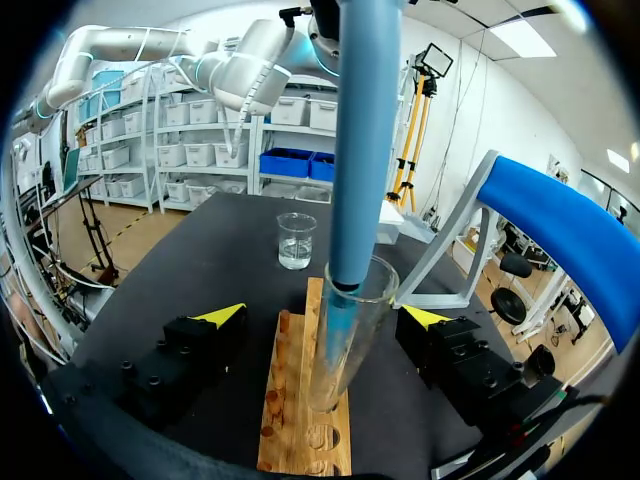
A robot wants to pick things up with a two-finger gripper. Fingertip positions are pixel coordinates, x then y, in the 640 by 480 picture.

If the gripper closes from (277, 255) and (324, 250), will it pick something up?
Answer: No

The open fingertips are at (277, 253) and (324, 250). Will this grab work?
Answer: No

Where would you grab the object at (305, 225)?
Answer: [[270, 234], [319, 238]]

